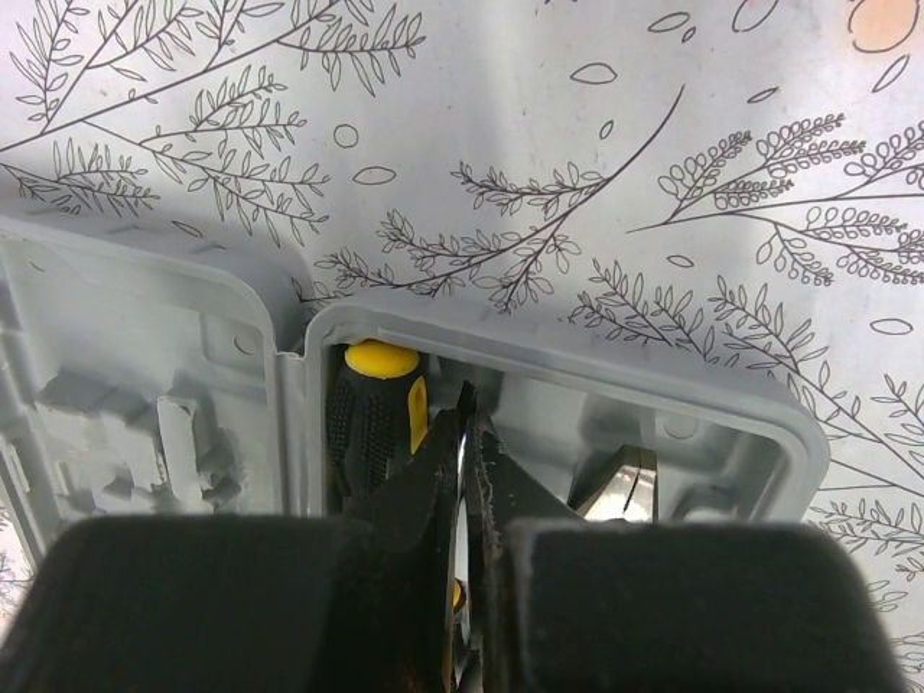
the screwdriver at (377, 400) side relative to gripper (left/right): Left.
